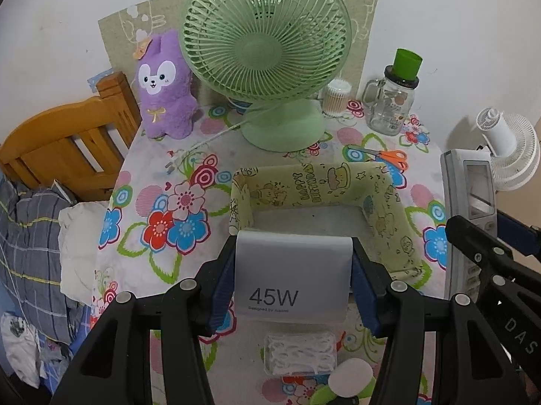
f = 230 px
Q1. Does the cotton-swab jar seen at [337, 93] measure less than 130 millimeters from side to side?
A1. yes

Q2. How far from the camera would you say the cotton-swab jar seen at [337, 93] is?
A2. roughly 446 millimeters

Q3. Which is more close to camera, the purple plush toy seen at [167, 103] or the green desk fan seen at [264, 33]?
A3. the green desk fan

